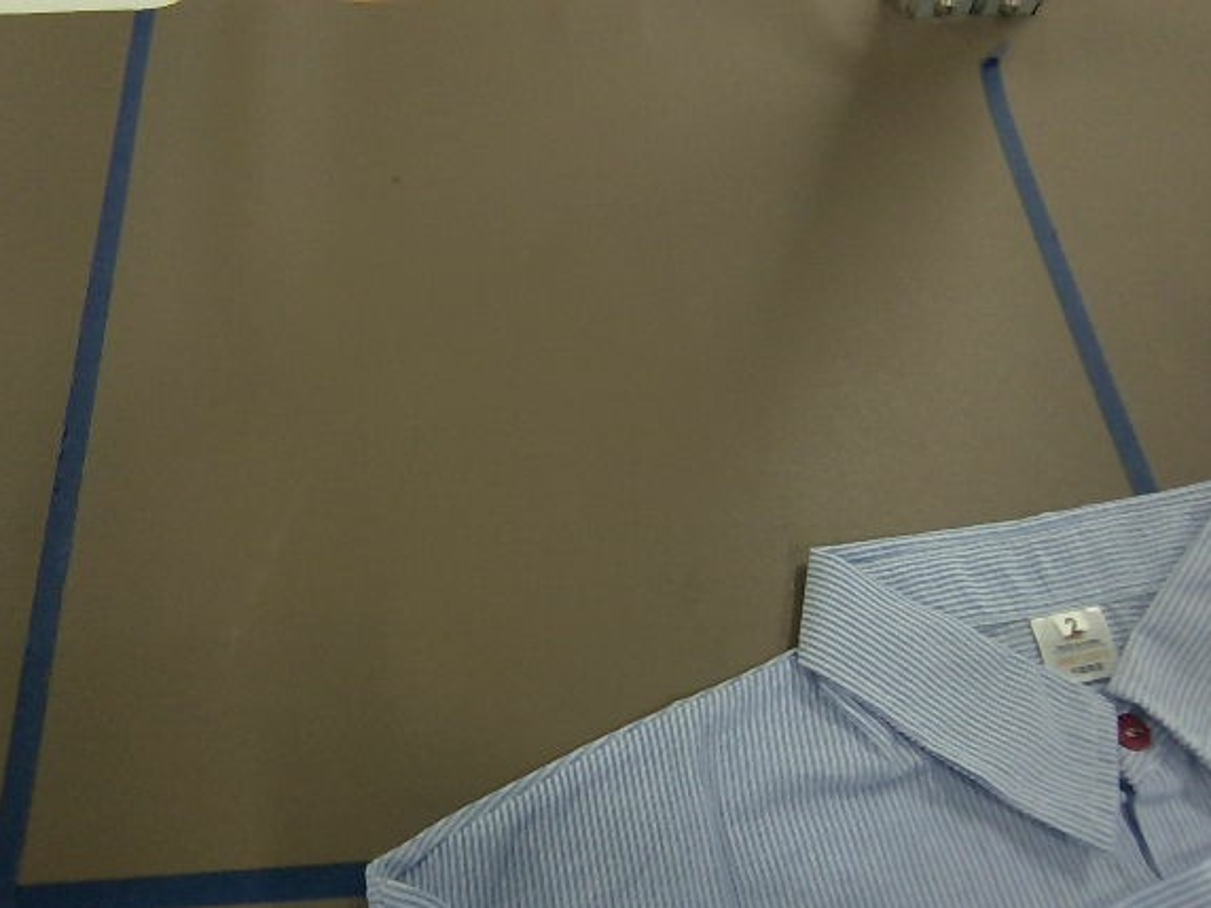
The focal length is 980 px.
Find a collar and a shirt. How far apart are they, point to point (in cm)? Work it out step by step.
Collar: at (894, 608), depth ≈ 33.6 cm
Shirt: at (909, 805), depth ≈ 30.8 cm
Gap in the image plane ≈ 5.9 cm
Depth gap = 33.6 − 30.8 = 2.8 cm
Distance = √(gap in the image plane² + depth gap²) = √(5.9² + 2.8²) = 6.5 cm
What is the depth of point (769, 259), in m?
0.409
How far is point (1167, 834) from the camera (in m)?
0.303
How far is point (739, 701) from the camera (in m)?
0.323
